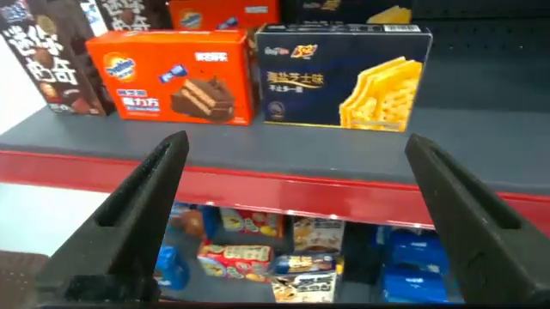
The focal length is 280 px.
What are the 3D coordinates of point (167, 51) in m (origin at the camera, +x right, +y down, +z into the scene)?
(-0.108, -0.112, 0.279)

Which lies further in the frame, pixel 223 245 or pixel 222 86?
pixel 223 245

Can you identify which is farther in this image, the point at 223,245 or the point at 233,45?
the point at 223,245

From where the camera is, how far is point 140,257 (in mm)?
82

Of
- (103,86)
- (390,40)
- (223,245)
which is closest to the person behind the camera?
(390,40)

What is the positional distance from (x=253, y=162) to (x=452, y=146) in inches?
7.99

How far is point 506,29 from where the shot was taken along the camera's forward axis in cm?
40.7

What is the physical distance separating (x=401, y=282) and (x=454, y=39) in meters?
0.390

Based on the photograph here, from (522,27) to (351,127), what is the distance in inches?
13.19

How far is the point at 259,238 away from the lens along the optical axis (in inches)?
23.58

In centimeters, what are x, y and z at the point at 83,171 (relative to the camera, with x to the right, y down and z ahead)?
(-20.5, 0.9, 29.8)

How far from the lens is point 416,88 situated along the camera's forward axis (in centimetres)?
26.9

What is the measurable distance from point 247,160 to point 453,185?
0.673 ft

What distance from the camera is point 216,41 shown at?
0.866 feet

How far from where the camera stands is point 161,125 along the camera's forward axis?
331mm

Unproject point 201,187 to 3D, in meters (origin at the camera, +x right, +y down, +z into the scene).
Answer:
(-0.073, 0.025, 0.279)

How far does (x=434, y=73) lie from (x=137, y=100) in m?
0.413

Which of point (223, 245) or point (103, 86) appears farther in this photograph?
point (223, 245)

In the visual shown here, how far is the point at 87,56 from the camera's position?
0.312m

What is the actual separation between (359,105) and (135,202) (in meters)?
0.251

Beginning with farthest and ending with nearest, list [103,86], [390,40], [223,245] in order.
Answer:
[223,245]
[103,86]
[390,40]

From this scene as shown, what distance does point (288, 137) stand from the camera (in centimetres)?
30.2

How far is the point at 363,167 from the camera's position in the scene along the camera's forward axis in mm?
262
